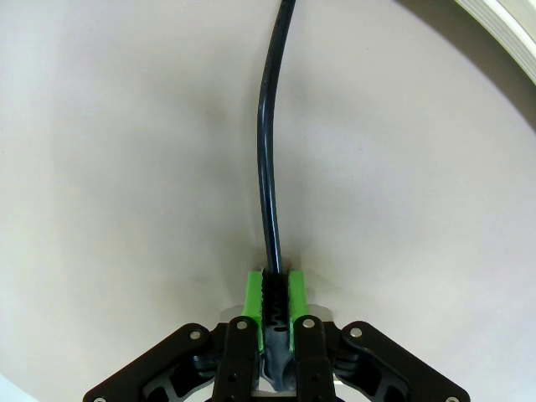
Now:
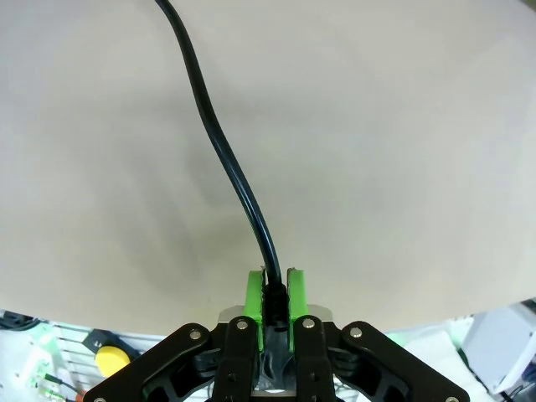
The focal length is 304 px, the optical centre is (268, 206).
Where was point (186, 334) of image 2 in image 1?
on the gripper
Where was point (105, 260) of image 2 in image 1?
out of view
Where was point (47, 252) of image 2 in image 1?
out of view
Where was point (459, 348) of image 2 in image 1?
out of view
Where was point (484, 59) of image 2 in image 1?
out of view
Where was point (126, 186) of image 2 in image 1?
out of view
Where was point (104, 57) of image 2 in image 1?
[431, 325]
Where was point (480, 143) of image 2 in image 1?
out of view
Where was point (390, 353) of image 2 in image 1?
on the gripper
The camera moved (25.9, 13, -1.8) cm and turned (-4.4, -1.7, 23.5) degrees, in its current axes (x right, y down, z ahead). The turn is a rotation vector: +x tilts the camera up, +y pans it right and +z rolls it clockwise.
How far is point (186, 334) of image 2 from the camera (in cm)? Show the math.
In image 1: it moves with the camera, so can't triangulate
Depth ≈ 9.8 cm
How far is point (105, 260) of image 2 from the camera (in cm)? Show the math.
In image 1: out of view, so can't triangulate
Depth ≈ 23.6 cm
